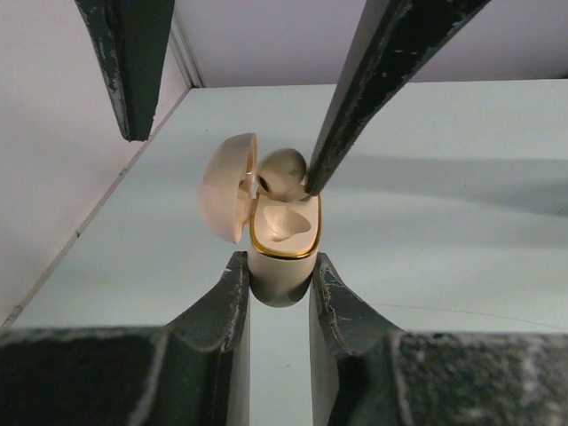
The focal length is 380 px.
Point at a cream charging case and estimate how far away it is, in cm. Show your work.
Position in the image: (237, 206)
Opposite edges: (219, 147), (309, 279)
Apparent span = sqrt((309 - 219)^2 + (279 - 147)^2) = 160 px
True span ≈ 5.1 cm
Distance from the camera = focal length * true span / apparent span = 380 * 5.1 / 160 = 12.1 cm
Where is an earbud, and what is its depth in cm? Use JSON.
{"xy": [281, 170], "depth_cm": 13.0}
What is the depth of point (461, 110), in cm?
58.6
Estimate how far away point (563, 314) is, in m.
0.359
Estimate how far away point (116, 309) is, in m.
0.460
